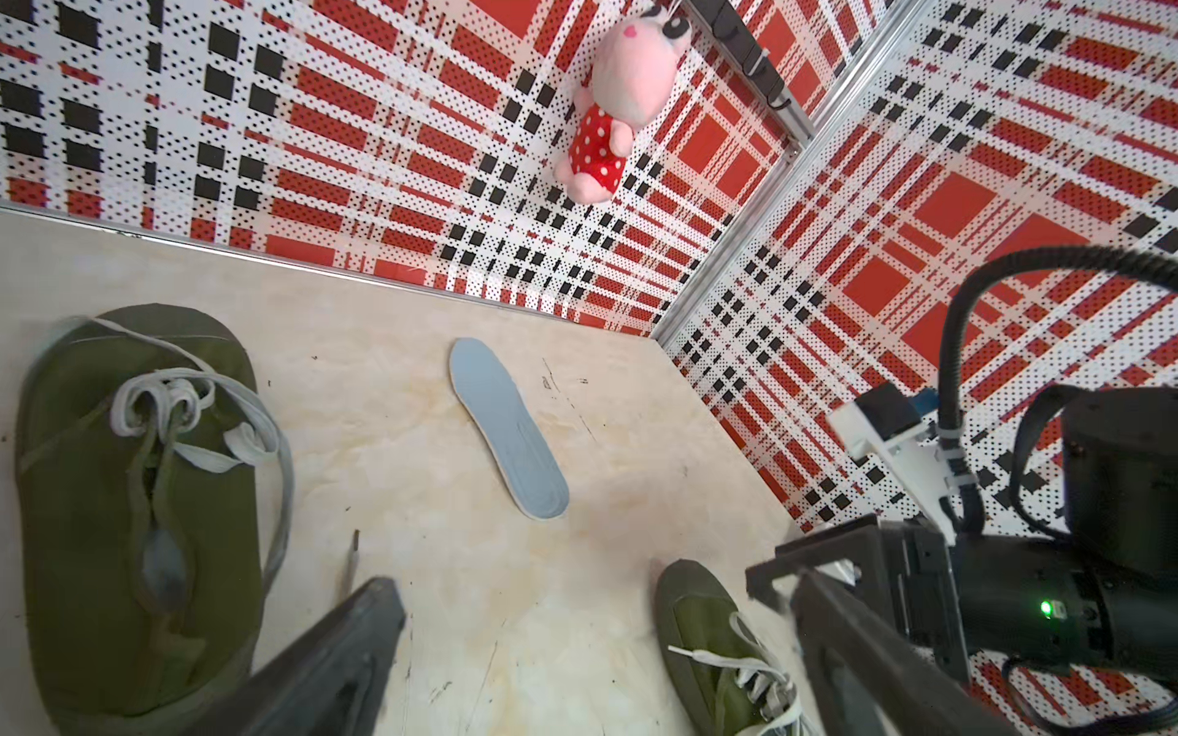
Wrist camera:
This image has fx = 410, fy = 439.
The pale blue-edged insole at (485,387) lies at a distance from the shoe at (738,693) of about 352 mm.
